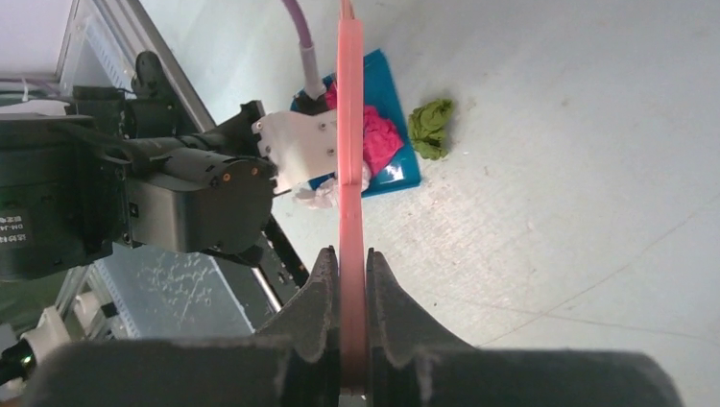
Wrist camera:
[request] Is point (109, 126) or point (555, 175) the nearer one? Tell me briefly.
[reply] Going with point (555, 175).
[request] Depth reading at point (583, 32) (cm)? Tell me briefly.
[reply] Somewhere near 28.3 cm.
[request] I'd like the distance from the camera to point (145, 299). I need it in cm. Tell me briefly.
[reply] Somewhere near 74.2 cm.
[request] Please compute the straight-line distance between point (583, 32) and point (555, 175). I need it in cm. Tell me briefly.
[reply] Just about 10.0 cm.
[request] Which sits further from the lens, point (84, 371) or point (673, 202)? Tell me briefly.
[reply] Point (673, 202), I'd say.
